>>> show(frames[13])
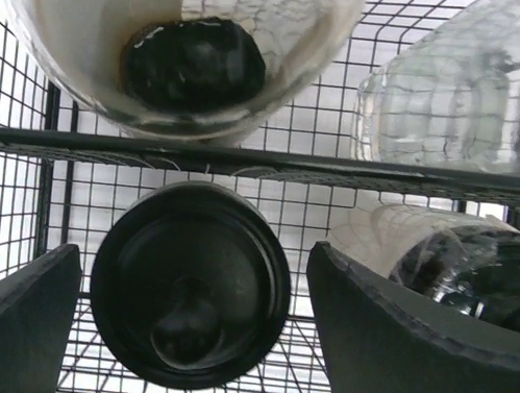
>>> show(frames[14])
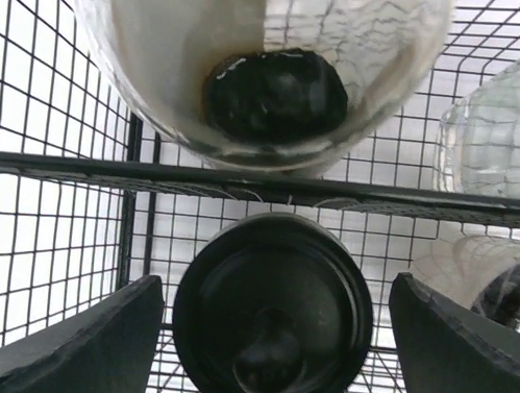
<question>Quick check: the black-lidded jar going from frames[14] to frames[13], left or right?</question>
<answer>left</answer>
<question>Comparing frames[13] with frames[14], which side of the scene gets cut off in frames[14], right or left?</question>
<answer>right</answer>
